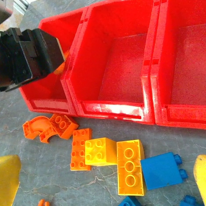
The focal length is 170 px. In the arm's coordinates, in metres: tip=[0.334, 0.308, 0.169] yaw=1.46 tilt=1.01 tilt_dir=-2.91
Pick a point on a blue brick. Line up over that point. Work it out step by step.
Blue brick: pixel (162, 170)
Where the gripper would land: (160, 174)
Offset right in the picture ≈ 0.004 m
Offset up in the picture ≈ 0.003 m
Picture right, in the arm's axes = (cos(yaw), sin(yaw)) = (cos(1.46), sin(1.46)) = (0.111, 0.994)
Picture up, in the arm's axes = (-sin(yaw), cos(yaw)) = (-0.994, 0.111)
Move = offset right × picture right + offset up × picture up = 0.004 × (0.111, 0.994) + 0.003 × (-0.994, 0.111) = (-0.003, 0.004) m
Goal = tip + move = (0.334, 0.308) + (-0.003, 0.004) = (0.331, 0.312) m
Length of the move = √((-0.003)² + 0.004²) = 0.005 m
Lined up before moving (within 0.02 m)? 0.005 < 0.02, so yes
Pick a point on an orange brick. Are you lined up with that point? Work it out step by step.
Orange brick: pixel (80, 155)
Where the gripper would land: (160, 174)
Offset right in the picture ≈ -0.119 m
Offset up in the picture ≈ 0.031 m
Picture right, in the arm's axes = (cos(yaw), sin(yaw)) = (cos(1.46), sin(1.46)) = (0.111, 0.994)
Picture up, in the arm's axes = (-sin(yaw), cos(yaw)) = (-0.994, 0.111)
Move = offset right × picture right + offset up × picture up = -0.119 × (0.111, 0.994) + 0.031 × (-0.994, 0.111) = (-0.044, -0.115) m
Goal = tip + move = (0.334, 0.308) + (-0.044, -0.115) = (0.290, 0.193) m
Length of the move = √((-0.044)² + (-0.115)²) = 0.123 m
Lined up (within 0.02 m)? 0.123 ≥ 0.02, so no
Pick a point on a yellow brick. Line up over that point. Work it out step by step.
Yellow brick: pixel (100, 152)
Where the gripper would land: (160, 174)
Offset right in the picture ≈ -0.069 m
Offset up in the picture ≈ 0.027 m
Picture right, in the arm's axes = (cos(yaw), sin(yaw)) = (cos(1.46), sin(1.46)) = (0.111, 0.994)
Picture up, in the arm's axes = (-sin(yaw), cos(yaw)) = (-0.994, 0.111)
Move = offset right × picture right + offset up × picture up = -0.069 × (0.111, 0.994) + 0.027 × (-0.994, 0.111) = (-0.034, -0.066) m
Goal = tip + move = (0.334, 0.308) + (-0.034, -0.066) = (0.300, 0.242) m
Length of the move = √((-0.034)² + (-0.066)²) = 0.074 m
Lined up before moving (within 0.02 m)? 0.074 ≥ 0.02, so no
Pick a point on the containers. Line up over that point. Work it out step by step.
Containers: pixel (154, 116)
Where the gripper would land: (160, 174)
Offset right in the picture ≈ 0.004 m
Offset up in the picture ≈ 0.065 m
Picture right, in the arm's axes = (cos(yaw), sin(yaw)) = (cos(1.46), sin(1.46)) = (0.111, 0.994)
Picture up, in the arm's axes = (-sin(yaw), cos(yaw)) = (-0.994, 0.111)
Move = offset right × picture right + offset up × picture up = 0.004 × (0.111, 0.994) + 0.065 × (-0.994, 0.111) = (-0.064, 0.011) m
Goal = tip + move = (0.334, 0.308) + (-0.064, 0.011) = (0.270, 0.319) m
Length of the move = √((-0.064)² + 0.011²) = 0.065 m
Lined up before moving (within 0.02 m)? 0.065 ≥ 0.02, so no
